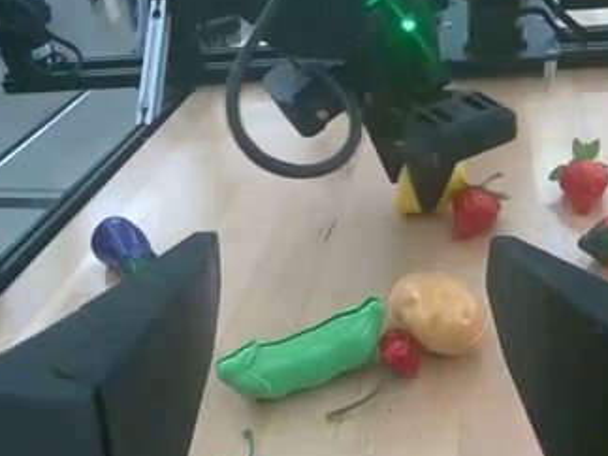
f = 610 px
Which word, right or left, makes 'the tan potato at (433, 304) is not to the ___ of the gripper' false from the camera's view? right
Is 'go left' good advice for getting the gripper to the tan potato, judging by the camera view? no
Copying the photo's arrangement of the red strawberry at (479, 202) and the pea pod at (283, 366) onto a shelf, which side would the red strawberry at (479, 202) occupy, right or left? right
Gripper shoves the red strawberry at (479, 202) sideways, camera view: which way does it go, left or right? right
